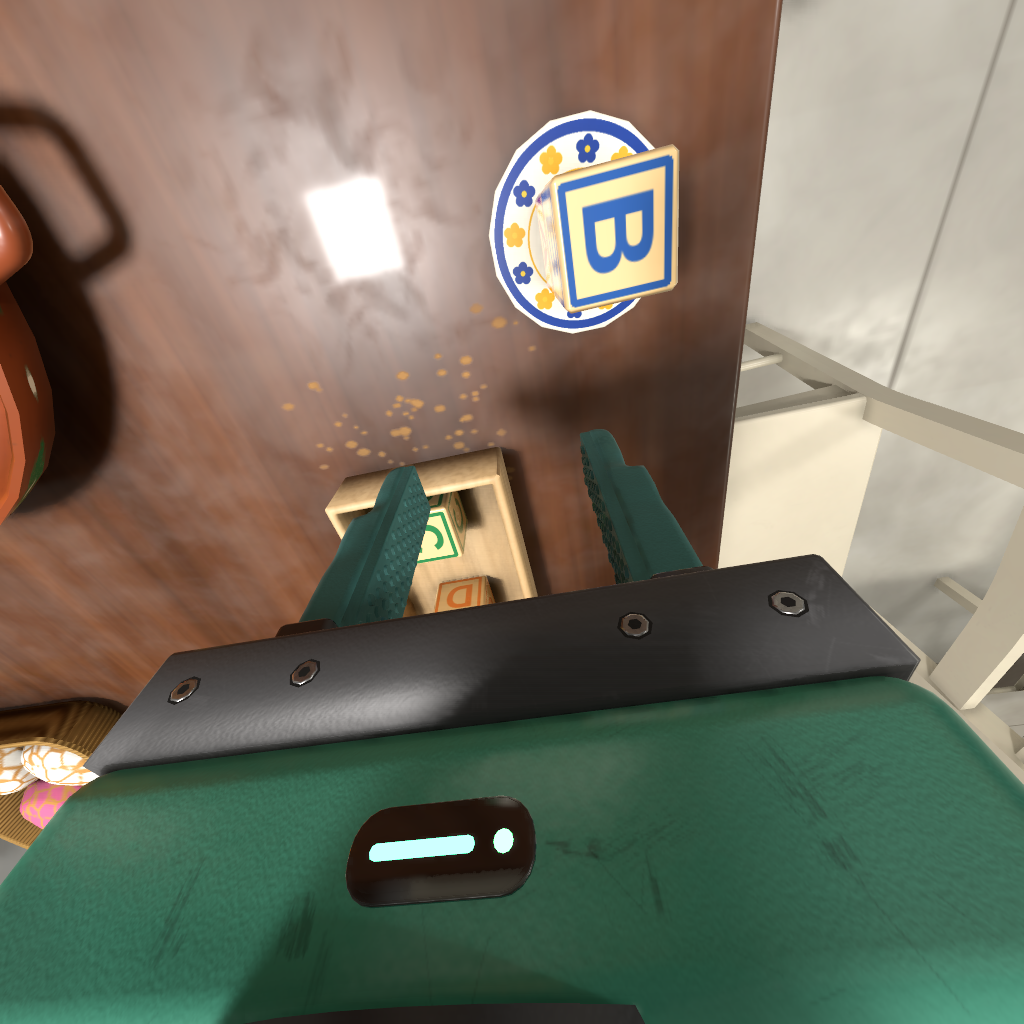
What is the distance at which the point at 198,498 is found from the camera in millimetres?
291

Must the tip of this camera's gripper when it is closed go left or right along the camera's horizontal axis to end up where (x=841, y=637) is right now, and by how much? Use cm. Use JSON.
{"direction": "right", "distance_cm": 4.5}

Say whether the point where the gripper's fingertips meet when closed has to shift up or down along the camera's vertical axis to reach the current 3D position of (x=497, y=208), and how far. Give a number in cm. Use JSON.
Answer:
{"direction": "up", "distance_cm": 12.9}

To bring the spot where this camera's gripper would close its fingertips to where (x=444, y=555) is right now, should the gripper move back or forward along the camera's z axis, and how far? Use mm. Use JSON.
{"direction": "forward", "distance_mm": 112}

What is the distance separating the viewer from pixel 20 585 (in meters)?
0.334

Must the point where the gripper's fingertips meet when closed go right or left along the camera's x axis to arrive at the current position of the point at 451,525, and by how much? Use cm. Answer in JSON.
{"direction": "left", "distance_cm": 3.3}

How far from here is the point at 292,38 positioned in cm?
16.8

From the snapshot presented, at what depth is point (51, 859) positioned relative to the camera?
0.157 ft

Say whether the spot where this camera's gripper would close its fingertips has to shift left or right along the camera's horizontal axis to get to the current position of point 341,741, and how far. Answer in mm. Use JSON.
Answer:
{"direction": "left", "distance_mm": 19}

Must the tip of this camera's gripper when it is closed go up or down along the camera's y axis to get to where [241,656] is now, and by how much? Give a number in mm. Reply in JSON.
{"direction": "down", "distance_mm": 39}

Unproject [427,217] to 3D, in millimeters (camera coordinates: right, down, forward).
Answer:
(-41, -144, 202)

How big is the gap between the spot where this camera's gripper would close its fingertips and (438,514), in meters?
0.103

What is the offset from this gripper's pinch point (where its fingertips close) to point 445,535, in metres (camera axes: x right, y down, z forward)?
(-0.037, 0.029, 0.103)

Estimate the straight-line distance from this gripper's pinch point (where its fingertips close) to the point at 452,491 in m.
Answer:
0.099

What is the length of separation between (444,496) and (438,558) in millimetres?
41

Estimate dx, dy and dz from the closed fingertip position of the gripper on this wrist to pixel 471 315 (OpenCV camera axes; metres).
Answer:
(-0.018, -0.094, 0.075)

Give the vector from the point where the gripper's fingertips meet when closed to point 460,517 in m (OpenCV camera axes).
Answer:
(-0.030, 0.018, 0.123)

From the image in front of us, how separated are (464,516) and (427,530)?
0.041m

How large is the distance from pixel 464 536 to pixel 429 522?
0.034m

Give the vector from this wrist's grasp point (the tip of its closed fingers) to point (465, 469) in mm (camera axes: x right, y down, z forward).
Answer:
(-25, -12, 101)
